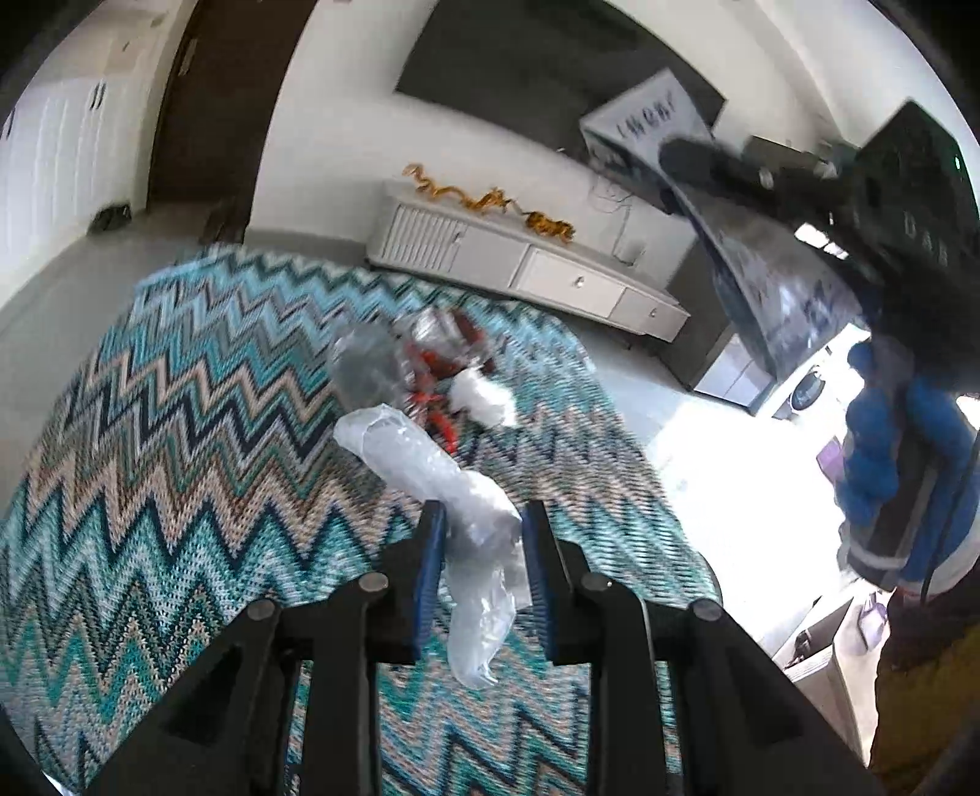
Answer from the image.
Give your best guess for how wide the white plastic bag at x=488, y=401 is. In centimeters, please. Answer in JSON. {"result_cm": 4.1}
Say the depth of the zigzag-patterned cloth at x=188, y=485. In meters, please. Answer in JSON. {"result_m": 0.194}
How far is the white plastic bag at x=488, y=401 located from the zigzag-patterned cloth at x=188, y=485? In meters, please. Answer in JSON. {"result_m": 0.268}
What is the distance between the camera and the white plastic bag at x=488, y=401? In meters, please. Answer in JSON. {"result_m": 0.357}
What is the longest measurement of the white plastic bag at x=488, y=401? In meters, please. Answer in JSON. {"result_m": 0.070}
